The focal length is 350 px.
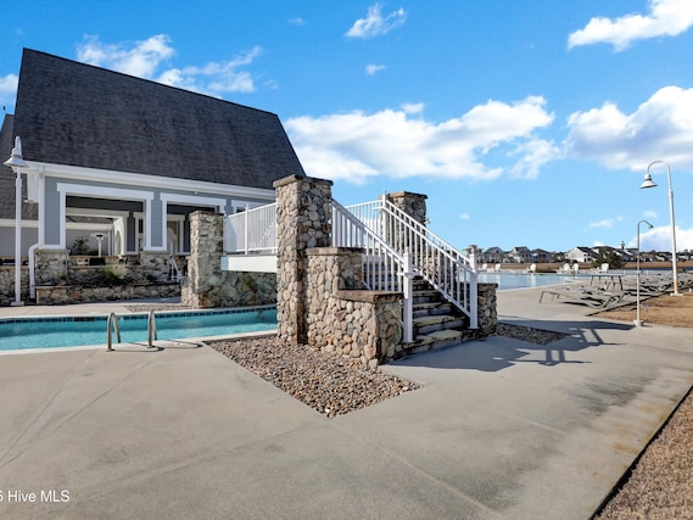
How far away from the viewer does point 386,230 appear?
779cm

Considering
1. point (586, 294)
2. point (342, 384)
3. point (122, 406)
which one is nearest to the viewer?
point (122, 406)

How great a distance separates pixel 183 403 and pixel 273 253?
5.02 meters

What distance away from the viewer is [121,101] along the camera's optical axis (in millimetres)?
15791

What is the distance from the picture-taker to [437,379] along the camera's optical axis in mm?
4146

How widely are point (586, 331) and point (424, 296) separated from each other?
3.26 metres

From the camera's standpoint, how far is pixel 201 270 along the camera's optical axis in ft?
35.1

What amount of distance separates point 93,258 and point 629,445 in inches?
659

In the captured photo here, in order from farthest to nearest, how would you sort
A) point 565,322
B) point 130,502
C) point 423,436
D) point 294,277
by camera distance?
point 565,322 > point 294,277 > point 423,436 > point 130,502

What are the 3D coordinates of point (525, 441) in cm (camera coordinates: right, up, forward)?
(139, -141, 272)

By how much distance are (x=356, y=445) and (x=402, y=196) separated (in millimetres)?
6071

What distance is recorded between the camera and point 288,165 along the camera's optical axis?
19237mm

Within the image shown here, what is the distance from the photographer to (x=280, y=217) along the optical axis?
21.2ft

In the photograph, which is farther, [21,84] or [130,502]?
[21,84]

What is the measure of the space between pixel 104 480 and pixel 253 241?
7.32 metres

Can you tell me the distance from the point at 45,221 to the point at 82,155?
9.05 ft

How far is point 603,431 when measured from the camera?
2.88m

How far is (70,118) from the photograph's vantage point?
1401 centimetres

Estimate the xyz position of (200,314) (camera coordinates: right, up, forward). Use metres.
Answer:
(-4.19, -1.57, 10.12)

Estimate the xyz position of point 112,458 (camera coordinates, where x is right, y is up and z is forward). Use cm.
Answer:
(-165, -141, 250)

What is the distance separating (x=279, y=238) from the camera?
6.57 metres

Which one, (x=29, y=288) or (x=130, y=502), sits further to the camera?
(x=29, y=288)

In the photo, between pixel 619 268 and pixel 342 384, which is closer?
pixel 342 384
